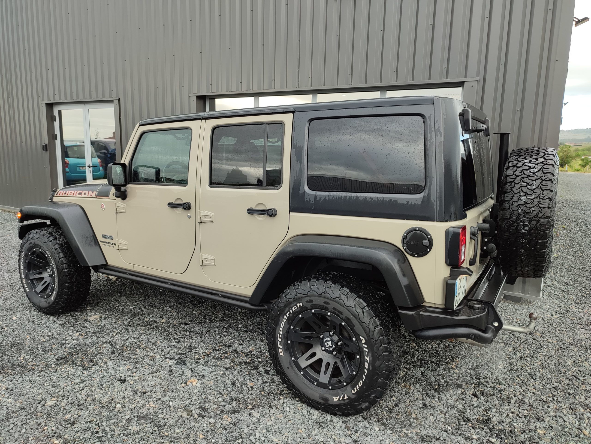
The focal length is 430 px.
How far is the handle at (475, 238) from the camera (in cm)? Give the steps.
Endpoints: (474, 226), (473, 265)
Actual size ≈ 21.9 cm
Apparent size = √((474 − 473)² + (265 − 226)²) = 39 px
Distance = focal length × actual size ÷ apparent size = 430 × 21.9 ÷ 39 = 241.5 cm
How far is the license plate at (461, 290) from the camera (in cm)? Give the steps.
Endpoints: (465, 275), (453, 309)
Actual size ≈ 19.9 cm
Apparent size = √((465 − 453)² + (309 − 275)²) = 36 px
Distance = focal length × actual size ÷ apparent size = 430 × 19.9 ÷ 36 = 237.7 cm
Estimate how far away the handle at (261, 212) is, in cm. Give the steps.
Endpoints: (246, 212), (277, 212)
Actual size ≈ 19.4 cm
Apparent size = 277 − 246 = 31 px
Distance = focal length × actual size ÷ apparent size = 430 × 19.4 ÷ 31 = 269.1 cm
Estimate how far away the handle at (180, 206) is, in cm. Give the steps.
Endpoints: (167, 206), (191, 206)
Actual size ≈ 17.3 cm
Apparent size = 191 − 167 = 24 px
Distance = focal length × actual size ÷ apparent size = 430 × 17.3 ÷ 24 = 310.0 cm
